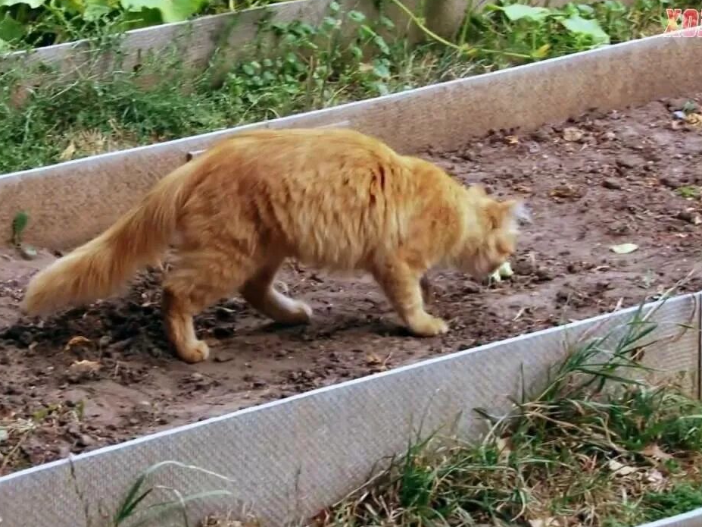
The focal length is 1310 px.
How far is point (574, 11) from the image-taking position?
27.3ft

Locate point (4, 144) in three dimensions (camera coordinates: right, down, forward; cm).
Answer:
(-177, -61, 671)

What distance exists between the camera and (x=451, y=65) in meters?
8.03

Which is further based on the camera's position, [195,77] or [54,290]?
[195,77]

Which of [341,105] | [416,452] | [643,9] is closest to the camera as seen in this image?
[416,452]

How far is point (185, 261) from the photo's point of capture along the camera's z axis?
205 inches

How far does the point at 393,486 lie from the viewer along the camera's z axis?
14.9 feet

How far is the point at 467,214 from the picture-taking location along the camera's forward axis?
5.65m

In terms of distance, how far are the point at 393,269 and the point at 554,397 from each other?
953mm

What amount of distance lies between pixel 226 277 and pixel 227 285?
0.14 ft

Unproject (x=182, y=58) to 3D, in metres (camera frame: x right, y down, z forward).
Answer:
(-0.97, -1.18, 7.55)

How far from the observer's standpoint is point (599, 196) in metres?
6.72

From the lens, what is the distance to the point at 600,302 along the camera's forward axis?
5.63 meters

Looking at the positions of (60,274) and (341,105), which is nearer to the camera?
(60,274)

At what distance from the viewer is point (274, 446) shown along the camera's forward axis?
14.3ft

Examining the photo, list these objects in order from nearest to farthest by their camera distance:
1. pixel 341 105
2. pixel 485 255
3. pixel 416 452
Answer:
pixel 416 452
pixel 485 255
pixel 341 105

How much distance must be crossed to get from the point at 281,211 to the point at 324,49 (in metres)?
2.99

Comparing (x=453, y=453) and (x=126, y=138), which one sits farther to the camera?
(x=126, y=138)

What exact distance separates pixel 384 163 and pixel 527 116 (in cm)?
228

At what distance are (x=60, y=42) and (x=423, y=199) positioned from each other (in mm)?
3087

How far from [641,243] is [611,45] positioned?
6.25 feet

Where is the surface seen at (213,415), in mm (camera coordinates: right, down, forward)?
(-498, 553, 4779)

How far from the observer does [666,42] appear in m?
7.78
